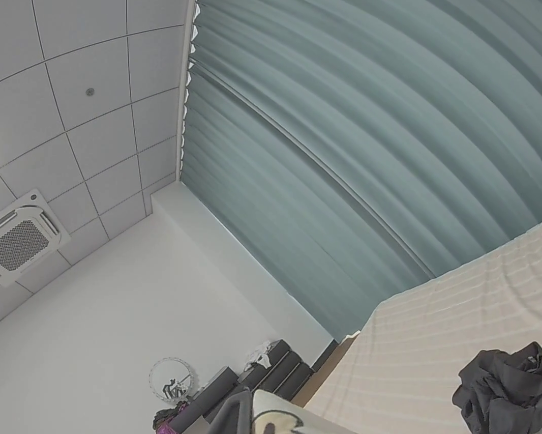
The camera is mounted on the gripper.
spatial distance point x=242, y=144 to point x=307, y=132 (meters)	0.71
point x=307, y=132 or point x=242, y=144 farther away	point x=242, y=144
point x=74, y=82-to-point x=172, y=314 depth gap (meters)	1.31
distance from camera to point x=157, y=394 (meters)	2.28
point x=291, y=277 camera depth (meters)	2.86
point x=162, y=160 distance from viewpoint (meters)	2.93
